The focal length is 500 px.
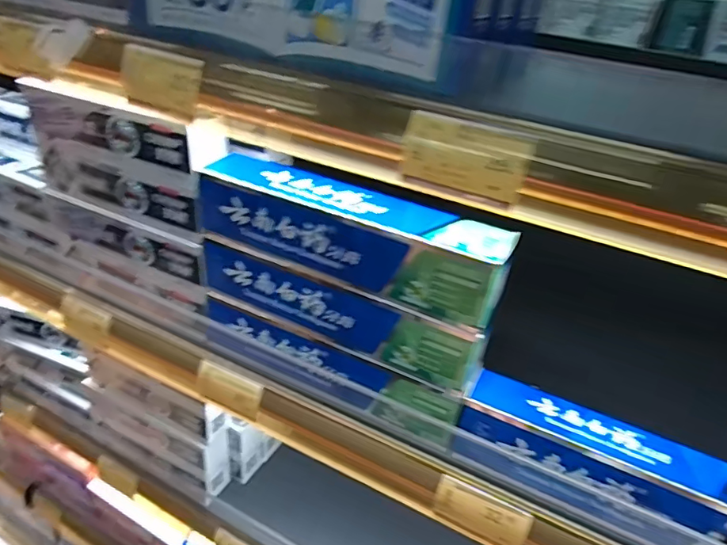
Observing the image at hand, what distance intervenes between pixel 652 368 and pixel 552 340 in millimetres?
135

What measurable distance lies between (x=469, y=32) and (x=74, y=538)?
3.310 ft

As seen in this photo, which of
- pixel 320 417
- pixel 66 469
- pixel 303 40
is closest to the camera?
pixel 303 40

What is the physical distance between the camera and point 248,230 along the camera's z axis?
0.376 meters

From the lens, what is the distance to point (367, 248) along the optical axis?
332 millimetres

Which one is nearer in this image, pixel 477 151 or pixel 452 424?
pixel 477 151

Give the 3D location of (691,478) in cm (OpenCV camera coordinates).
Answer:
(20.3, 12.7, 31.0)

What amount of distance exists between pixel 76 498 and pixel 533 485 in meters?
0.778

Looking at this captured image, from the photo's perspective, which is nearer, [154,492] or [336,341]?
[336,341]

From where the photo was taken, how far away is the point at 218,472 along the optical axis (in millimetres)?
596

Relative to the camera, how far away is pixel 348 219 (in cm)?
33.0

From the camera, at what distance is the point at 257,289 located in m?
0.400

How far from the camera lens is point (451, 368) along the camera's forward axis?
34.3cm

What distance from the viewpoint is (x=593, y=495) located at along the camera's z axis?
0.334m

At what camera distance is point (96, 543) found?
0.826m

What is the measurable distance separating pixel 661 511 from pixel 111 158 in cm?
47.9

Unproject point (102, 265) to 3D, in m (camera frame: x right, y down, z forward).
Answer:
(-0.255, -0.007, 0.489)

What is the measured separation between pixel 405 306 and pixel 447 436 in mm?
109

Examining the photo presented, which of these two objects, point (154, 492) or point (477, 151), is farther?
point (154, 492)

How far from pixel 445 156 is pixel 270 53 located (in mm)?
132

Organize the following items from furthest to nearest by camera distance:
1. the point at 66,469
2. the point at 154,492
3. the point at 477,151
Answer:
the point at 66,469 → the point at 154,492 → the point at 477,151

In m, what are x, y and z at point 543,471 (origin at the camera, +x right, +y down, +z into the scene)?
(0.123, 0.136, 0.342)

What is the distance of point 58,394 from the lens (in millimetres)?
684
